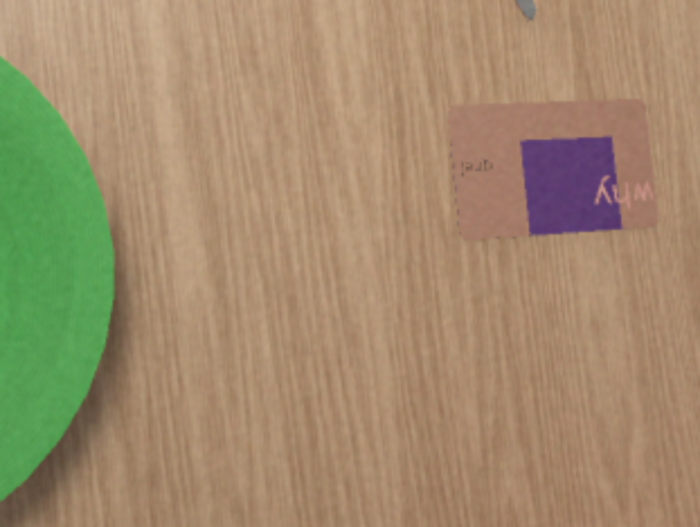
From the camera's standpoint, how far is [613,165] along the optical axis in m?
0.403

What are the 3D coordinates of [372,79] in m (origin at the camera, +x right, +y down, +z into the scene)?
(0.009, -0.072, 0.390)

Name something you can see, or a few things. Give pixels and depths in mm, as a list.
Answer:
- card (552,167): 398 mm

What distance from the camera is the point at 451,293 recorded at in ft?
1.269

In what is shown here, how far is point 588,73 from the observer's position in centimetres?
40.6

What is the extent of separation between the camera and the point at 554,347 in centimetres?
39.2

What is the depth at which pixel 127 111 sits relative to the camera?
373 millimetres

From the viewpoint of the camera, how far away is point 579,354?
0.393 meters

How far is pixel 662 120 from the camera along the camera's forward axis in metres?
0.409

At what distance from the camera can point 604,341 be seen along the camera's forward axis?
396 mm
